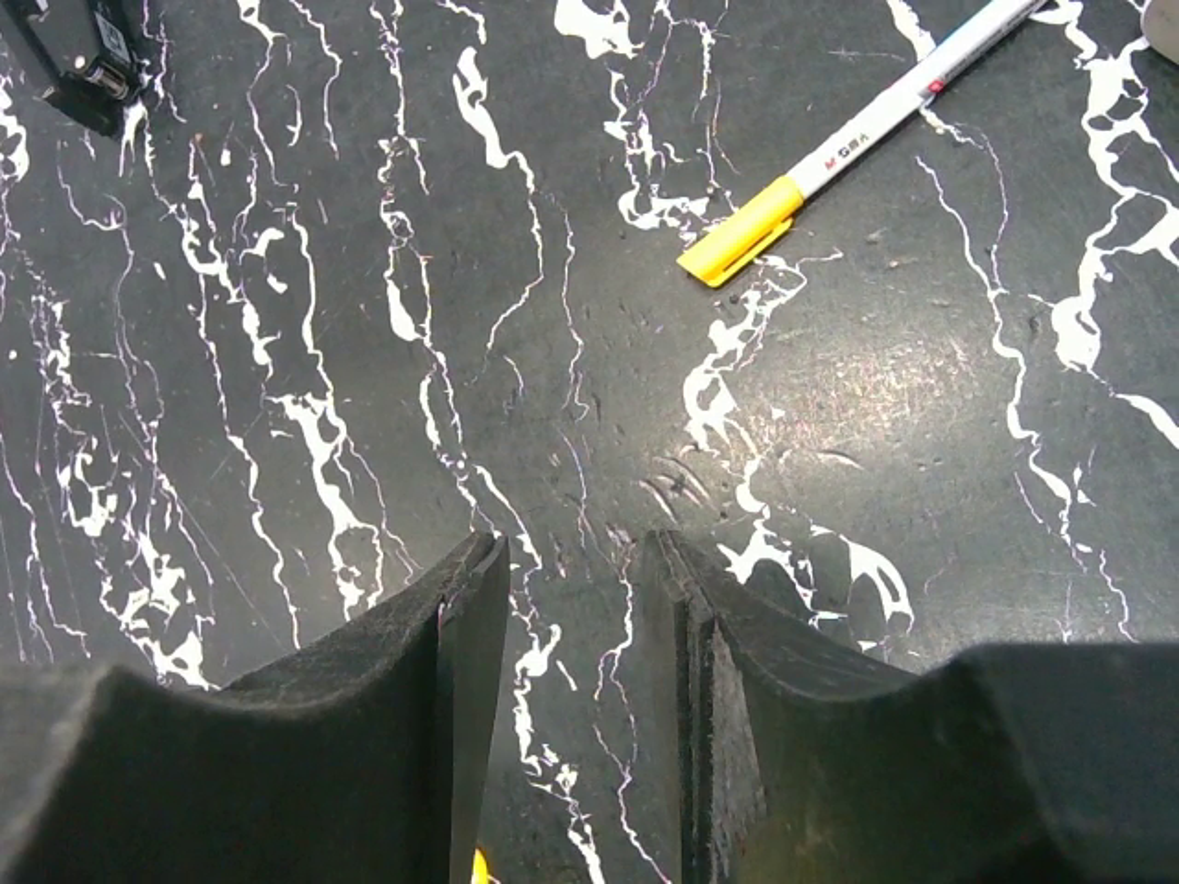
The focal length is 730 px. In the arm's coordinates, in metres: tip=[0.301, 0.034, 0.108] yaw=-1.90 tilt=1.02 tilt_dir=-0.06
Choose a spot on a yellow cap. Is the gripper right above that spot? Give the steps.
Yellow cap: at (763, 220)
Spot straight below the gripper: (673, 522)
Gap right in the image ~ 0.032 m
Gap up in the image ~ 0.094 m
Image right, in the arm's axes = (cos(yaw), sin(yaw)) = (cos(-1.90), sin(-1.90)) = (-0.323, -0.946)
Image up, in the arm's axes = (-sin(yaw), cos(yaw)) = (0.946, -0.323)
Move = gap right * image right + gap up * image up = 0.032 * (-0.323, -0.946) + 0.094 * (0.946, -0.323) = (0.079, -0.061) m
New position = tip + move = (0.301, 0.034) + (0.079, -0.061) = (0.380, -0.027) m
Length of the move = sqrt(0.079**2 + (-0.061)**2) = 0.100 m
Lined up (within 0.02 m)? 0.100 >= 0.02, so no
